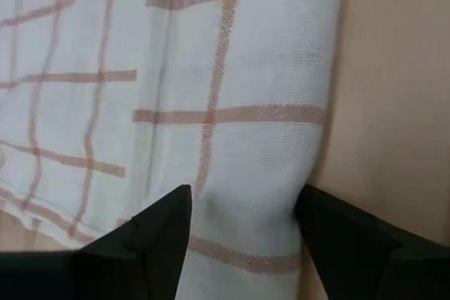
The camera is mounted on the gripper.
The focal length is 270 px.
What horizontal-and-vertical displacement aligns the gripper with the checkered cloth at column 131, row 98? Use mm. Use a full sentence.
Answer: Aiming the tool tip at the checkered cloth without moving forward requires 61 mm to the left and 33 mm up.
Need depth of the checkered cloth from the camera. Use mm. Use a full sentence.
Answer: The checkered cloth is at a depth of 150 mm.
